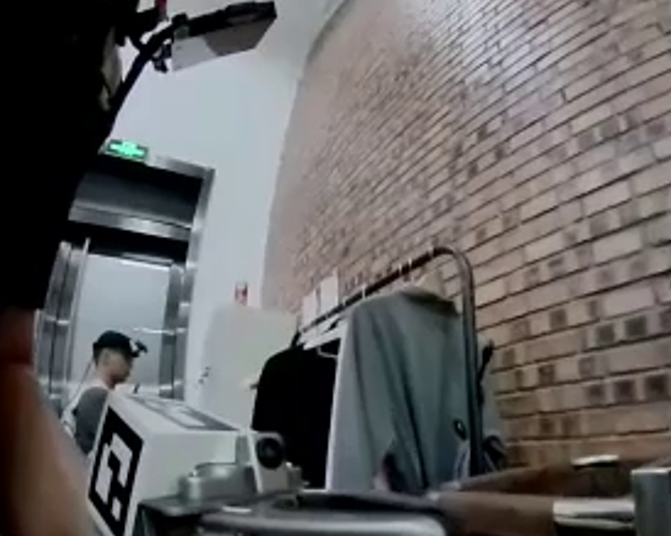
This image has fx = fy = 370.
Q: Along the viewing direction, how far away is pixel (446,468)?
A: Depth: 57.5 cm.
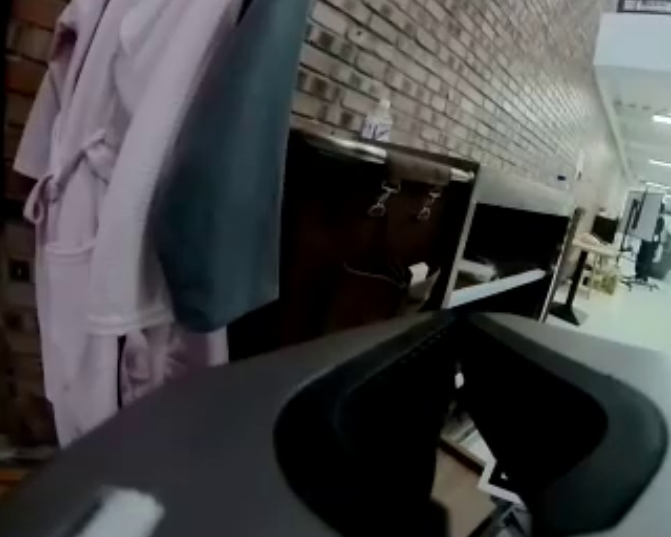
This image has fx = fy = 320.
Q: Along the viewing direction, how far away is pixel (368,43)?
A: Depth: 74.6 cm.
